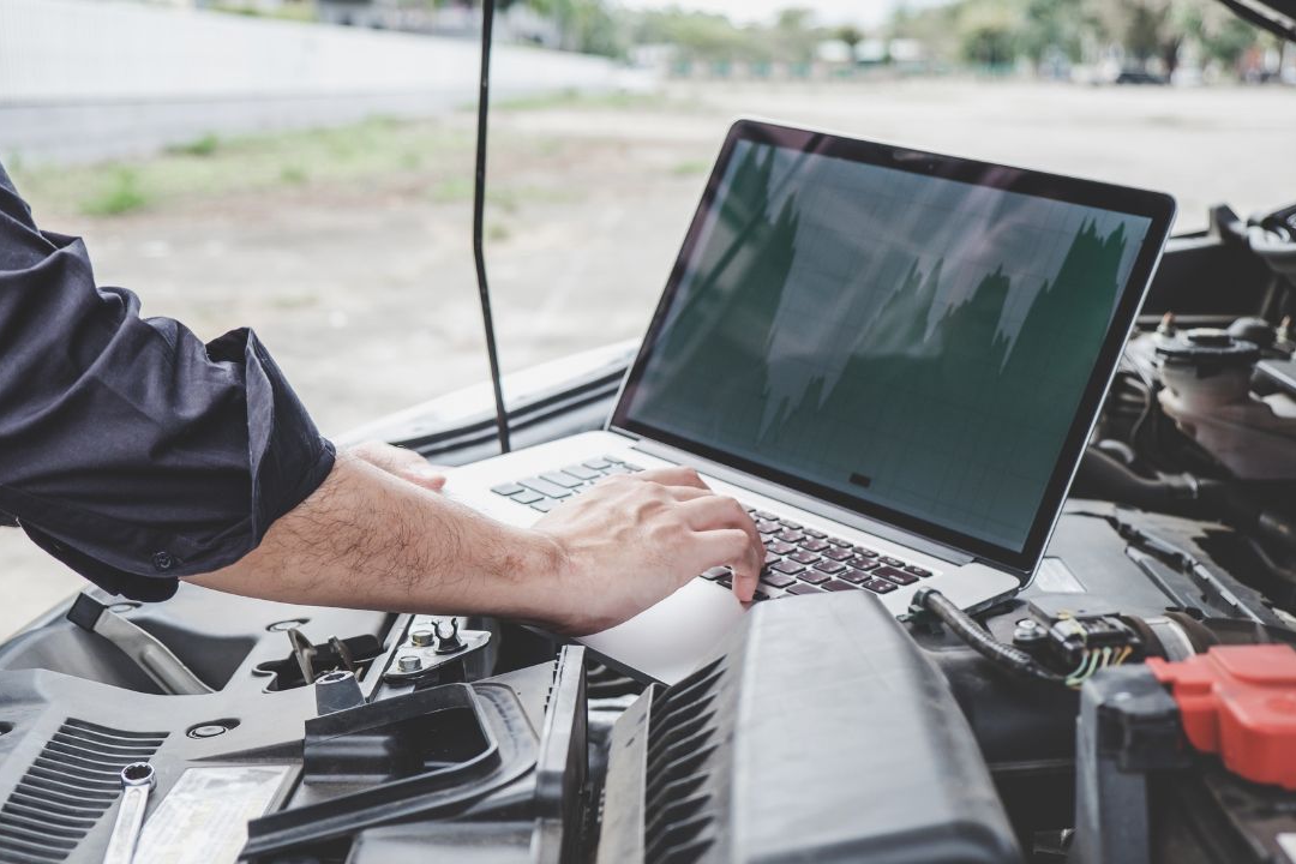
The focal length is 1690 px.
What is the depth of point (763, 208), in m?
1.253
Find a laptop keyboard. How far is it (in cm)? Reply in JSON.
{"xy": [780, 540], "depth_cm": 112.6}
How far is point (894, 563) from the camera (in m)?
1.098
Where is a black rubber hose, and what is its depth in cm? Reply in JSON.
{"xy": [981, 637], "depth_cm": 80.1}
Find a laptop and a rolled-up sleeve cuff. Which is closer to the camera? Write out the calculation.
Laptop: pixel (859, 372), depth ~ 117.3 cm
Rolled-up sleeve cuff: pixel (161, 535), depth ~ 83.6 cm
Compare the depths: 83.6 < 117.3
Closer to the camera: rolled-up sleeve cuff
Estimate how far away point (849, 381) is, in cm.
117.8
